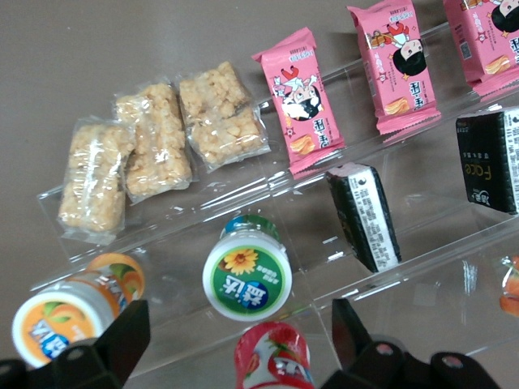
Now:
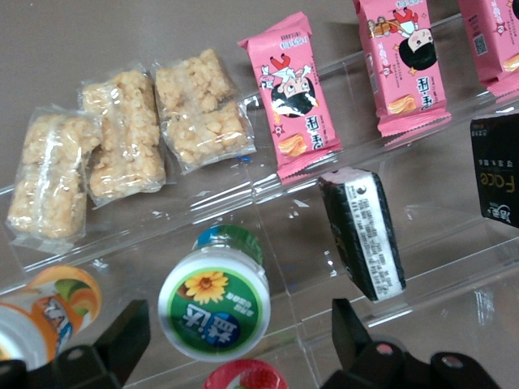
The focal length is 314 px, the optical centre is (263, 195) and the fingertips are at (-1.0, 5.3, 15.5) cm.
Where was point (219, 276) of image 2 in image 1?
[251, 253]
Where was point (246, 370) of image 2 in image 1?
[272, 329]
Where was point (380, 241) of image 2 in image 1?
[379, 222]
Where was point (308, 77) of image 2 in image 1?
[314, 85]
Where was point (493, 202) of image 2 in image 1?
[475, 188]
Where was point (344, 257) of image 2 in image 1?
[349, 238]
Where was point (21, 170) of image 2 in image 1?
[68, 174]
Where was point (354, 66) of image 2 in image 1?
[355, 72]
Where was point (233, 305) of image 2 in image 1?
[262, 275]
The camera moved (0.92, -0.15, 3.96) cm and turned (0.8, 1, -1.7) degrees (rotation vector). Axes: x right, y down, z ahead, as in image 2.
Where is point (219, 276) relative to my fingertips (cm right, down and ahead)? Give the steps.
Match in image 1: (251, 253)
Lens distortion: small
With the camera's turn undone = (251, 253) rotated by (-0.8, -1, 1.7) degrees = (244, 257)
Parallax in x = 244 - 219 = 25 px
Pixels from centre = 244 - 263 = -19 px
Depth = (focal length * move right - pixels from centre * move ahead) / parallax = (314 * 0.92 - (-19) * 3.96) / 25 = (288.88 - (-75.24)) / 25 = 364.12 / 25 = 14.6 cm
Right of the camera = (x - centre x) * depth / focal length = (219 - 263) * 14.6 / 314 = -2.0 cm
Down from the camera = (y - centre y) * depth / focal length = (276 - 195) * 14.6 / 314 = 3.8 cm
From the fingertips = (right, down, depth) - fingertips = (-2.0, 3.8, 14.6) - (-1.0, 5.3, 15.5) = (-1.0, -1.5, -0.9) cm
Between the fingers? maybe
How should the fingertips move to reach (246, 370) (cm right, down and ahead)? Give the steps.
Match in image 1: (272, 329)
Lens distortion: small
With the camera's turn undone = (272, 329) rotated by (-0.8, -1, 1.7) degrees = (262, 334)
Parallax in y = 334 - 370 = -36 px
Pixels from centre = 334 - 195 = 139 px
Depth = (focal length * move down - pixels from centre * move ahead) / parallax = (314 * (-0.15) - 139 * 3.96) / (-36) = (-47.1 - 550.44) / (-36) = -597.54 / (-36) = 16.6 cm
Right of the camera = (x - centre x) * depth / focal length = (246 - 263) * 16.6 / 314 = -0.9 cm
Down from the camera = (y - centre y) * depth / focal length = (370 - 195) * 16.6 / 314 = 9.3 cm
From the fingertips = (right, down, depth) - fingertips = (-0.9, 9.3, 16.6) - (-1.0, 5.3, 15.5) = (0.1, 4.0, 1.1) cm
Between the fingers? no
